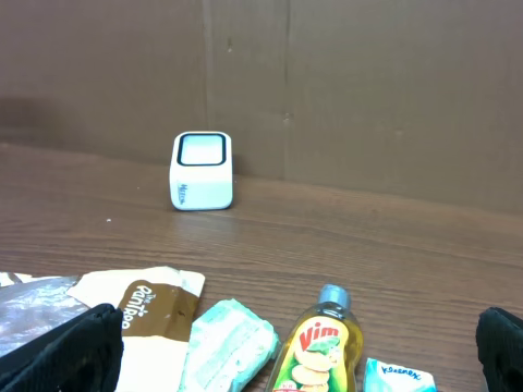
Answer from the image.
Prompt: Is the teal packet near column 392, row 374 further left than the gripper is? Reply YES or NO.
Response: NO.

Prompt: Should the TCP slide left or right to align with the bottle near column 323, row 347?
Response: Right.

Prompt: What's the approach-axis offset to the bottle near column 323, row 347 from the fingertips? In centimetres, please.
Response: 11.9 cm.

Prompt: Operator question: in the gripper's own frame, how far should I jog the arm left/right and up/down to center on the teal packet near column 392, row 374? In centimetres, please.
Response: Right: 6.3 cm / down: 16.1 cm.

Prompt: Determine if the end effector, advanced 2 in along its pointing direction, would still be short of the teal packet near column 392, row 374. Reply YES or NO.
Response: YES.

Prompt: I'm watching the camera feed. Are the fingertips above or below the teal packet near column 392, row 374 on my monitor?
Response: Above.

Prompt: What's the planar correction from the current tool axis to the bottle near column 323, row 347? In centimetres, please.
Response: Right: 1.0 cm / down: 14.1 cm.

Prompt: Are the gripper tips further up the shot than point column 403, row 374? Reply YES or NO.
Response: YES.

